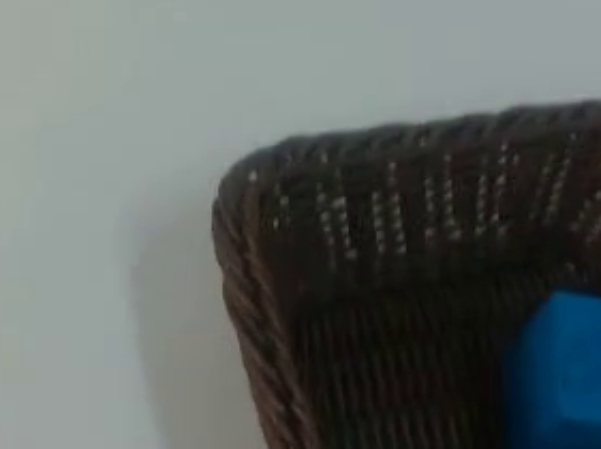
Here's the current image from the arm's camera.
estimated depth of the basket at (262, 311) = 433 mm
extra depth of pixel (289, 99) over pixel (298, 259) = 88 mm
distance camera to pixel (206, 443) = 477 mm
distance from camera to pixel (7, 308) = 496 mm
